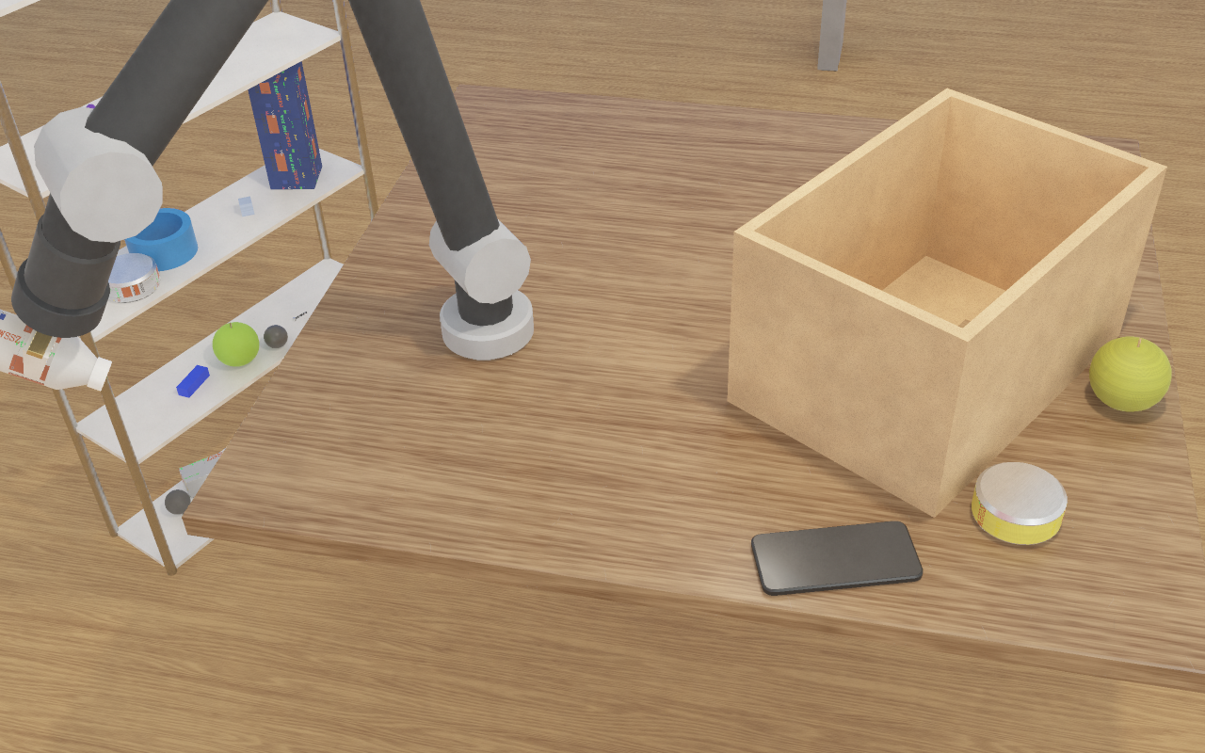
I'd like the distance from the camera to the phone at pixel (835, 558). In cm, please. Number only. 123
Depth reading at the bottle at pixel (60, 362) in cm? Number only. 122
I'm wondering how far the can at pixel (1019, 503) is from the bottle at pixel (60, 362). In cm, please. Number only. 91
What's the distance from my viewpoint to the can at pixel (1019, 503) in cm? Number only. 124
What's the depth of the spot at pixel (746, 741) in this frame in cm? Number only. 189
